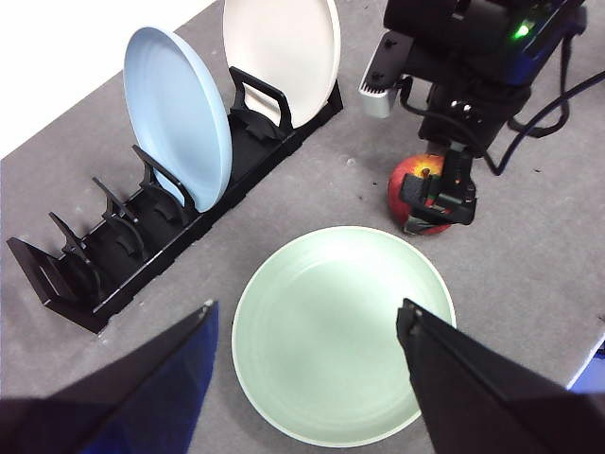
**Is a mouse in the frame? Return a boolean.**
false

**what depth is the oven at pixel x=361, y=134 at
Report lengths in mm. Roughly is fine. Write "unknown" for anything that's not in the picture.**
unknown

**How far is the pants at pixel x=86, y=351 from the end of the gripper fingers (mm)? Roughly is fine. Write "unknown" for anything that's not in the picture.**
unknown

